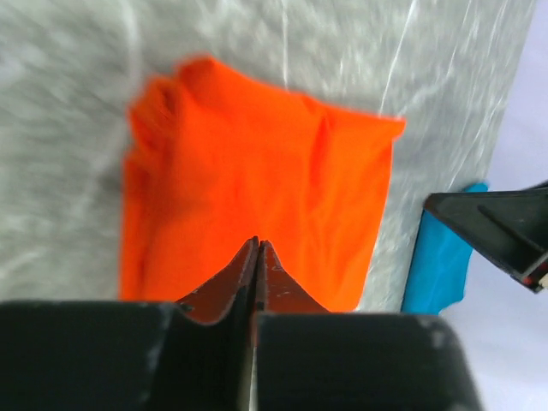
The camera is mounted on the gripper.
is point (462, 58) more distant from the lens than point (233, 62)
Yes.
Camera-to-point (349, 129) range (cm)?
27.9
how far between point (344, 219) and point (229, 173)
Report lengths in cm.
13.3
